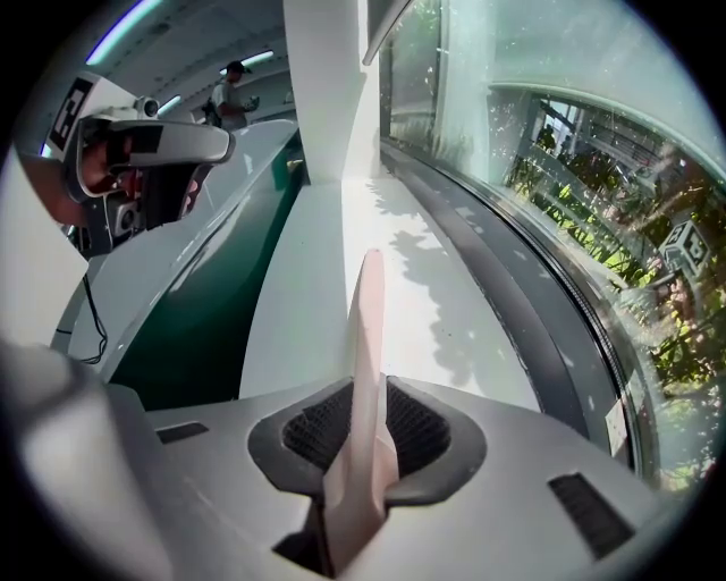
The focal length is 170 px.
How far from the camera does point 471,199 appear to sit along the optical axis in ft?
0.821

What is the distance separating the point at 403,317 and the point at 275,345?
137 mm

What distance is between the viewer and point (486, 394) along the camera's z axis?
0.396ft

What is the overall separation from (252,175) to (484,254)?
0.365 meters

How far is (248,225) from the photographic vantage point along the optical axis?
21.5 cm

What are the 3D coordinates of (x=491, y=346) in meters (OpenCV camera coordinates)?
(0.130, 0.057, 0.148)

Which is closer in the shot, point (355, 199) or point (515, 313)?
point (515, 313)

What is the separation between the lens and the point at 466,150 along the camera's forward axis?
413 mm

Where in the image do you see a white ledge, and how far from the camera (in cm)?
(399, 312), 18.0 cm

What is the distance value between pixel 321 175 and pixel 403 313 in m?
0.477

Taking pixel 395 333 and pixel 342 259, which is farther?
pixel 342 259

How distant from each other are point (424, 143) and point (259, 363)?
2.901ft

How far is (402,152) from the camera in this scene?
0.519 metres

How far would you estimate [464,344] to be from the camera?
0.502 ft

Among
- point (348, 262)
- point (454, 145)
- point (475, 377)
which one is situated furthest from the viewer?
point (454, 145)

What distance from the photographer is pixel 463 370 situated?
137 millimetres

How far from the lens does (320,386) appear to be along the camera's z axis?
8.9 cm

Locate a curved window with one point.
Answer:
(546, 203)

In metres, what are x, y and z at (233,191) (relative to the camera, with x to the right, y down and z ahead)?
(-0.184, -0.139, 0.185)
